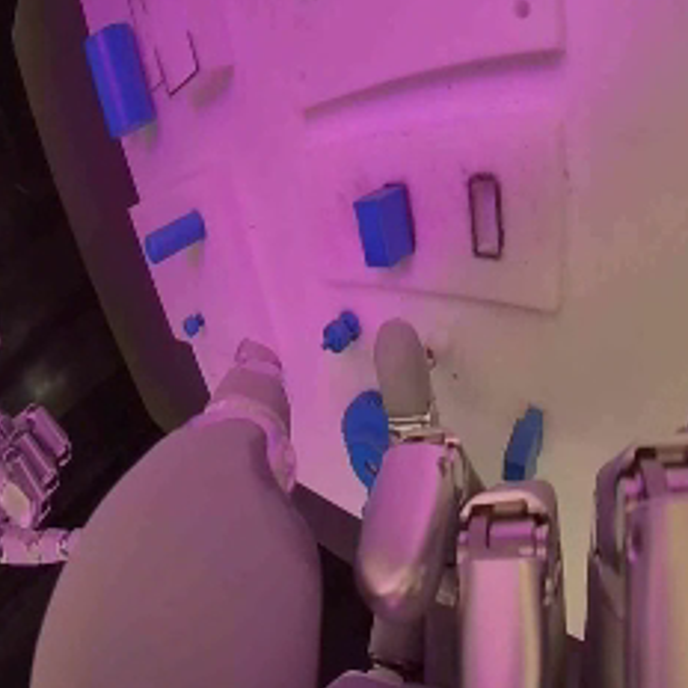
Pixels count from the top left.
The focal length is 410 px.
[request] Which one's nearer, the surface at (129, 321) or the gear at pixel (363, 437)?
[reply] gear at pixel (363, 437)
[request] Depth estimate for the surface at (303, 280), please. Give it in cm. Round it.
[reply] 22
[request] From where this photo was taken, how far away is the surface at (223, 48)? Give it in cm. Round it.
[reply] 18
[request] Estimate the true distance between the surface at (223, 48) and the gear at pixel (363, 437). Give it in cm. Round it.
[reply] 18
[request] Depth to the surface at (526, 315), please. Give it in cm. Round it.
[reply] 14
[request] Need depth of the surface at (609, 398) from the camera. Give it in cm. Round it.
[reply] 13
